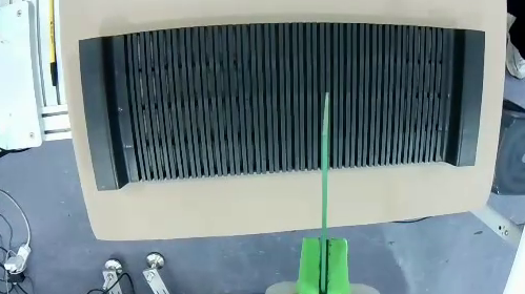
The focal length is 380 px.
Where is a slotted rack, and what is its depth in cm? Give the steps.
Pixel: (213, 102)
Edge pixels: (280, 23), (290, 171)
Apparent span = √((290 − 280)² + (171 − 23)²) = 148 px
Real span ≈ 17.8 cm
Depth = focal length × real span ÷ apparent span = 380 × 17.8 ÷ 148 = 45.7 cm
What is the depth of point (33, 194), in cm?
125.6
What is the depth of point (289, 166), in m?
0.46
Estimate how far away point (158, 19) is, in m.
0.40
